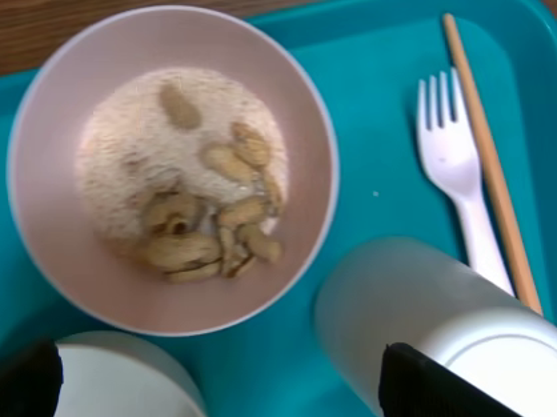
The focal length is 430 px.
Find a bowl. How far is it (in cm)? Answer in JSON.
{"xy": [148, 39], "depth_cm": 16.4}
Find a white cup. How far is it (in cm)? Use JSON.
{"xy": [405, 296], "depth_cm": 15.3}
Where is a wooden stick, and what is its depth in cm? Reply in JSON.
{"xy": [492, 169], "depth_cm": 19.6}
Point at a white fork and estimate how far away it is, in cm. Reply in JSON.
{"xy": [444, 133], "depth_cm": 19.6}
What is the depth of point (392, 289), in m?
0.16
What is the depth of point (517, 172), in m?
0.20
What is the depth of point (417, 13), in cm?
19.5
